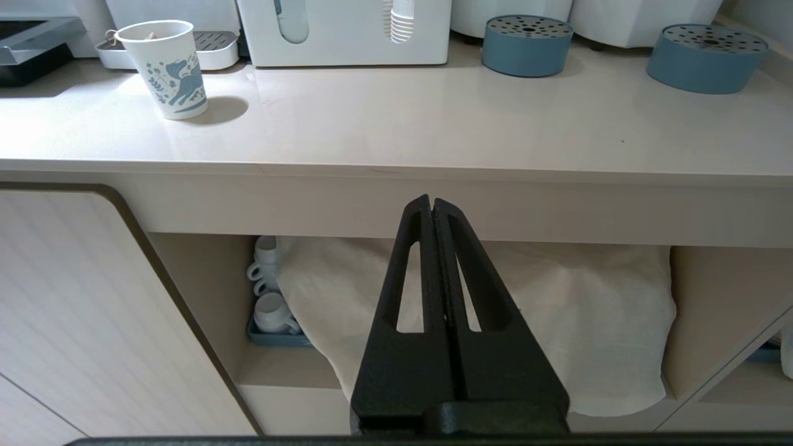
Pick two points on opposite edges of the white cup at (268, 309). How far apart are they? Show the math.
True span ~ 7.7 cm
Edges: (261, 297), (281, 332)
Span in pixels = sqrt((281 - 261)**2 + (332 - 297)**2) = 40 px
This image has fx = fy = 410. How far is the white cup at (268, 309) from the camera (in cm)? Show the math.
Distance from the camera = focal length * true span / span in pixels = 410 * 7.7 / 40 = 78.9 cm
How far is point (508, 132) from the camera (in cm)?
43.5
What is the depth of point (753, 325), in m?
0.563
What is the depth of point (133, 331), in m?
0.594
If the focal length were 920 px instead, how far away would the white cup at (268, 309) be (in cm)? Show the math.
Distance from the camera = focal length * true span / span in pixels = 920 * 7.7 / 40 = 177.1 cm
